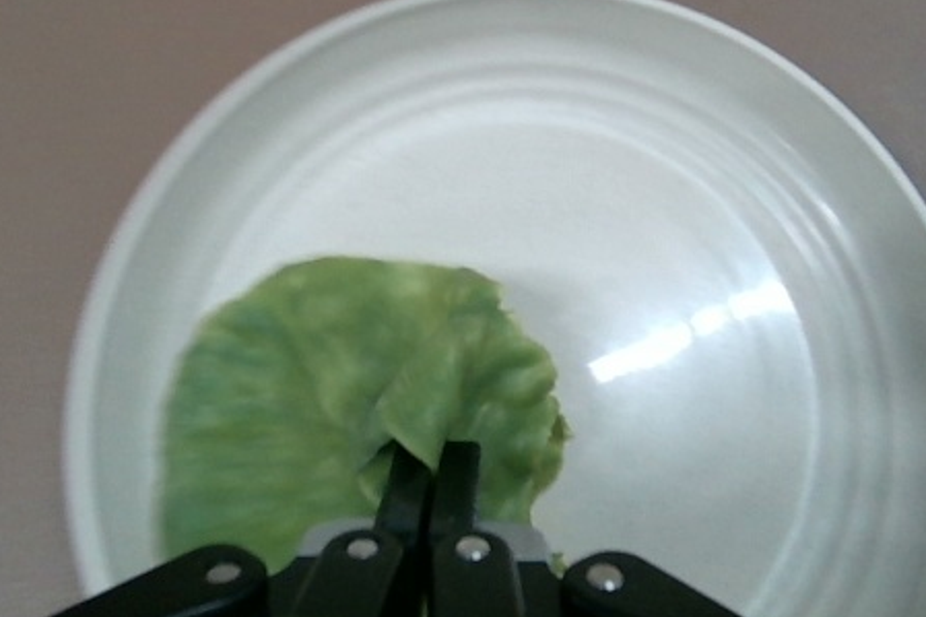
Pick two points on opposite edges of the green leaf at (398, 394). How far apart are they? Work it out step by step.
Actual size ≈ 8.1 cm
Edges: (162, 437), (554, 367)
Size in pixels = √((554 − 162)² + (437 − 367)²) = 398 px
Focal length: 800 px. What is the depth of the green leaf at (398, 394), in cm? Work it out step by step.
Depth = focal length × actual size / size in pixels = 800 × 8.1 / 398 = 16.3 cm
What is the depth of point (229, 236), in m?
0.199
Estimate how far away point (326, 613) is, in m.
0.102
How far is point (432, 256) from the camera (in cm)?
20.4
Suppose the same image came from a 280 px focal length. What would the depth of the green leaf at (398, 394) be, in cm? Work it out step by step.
Depth = focal length × actual size / size in pixels = 280 × 8.1 / 398 = 5.7 cm
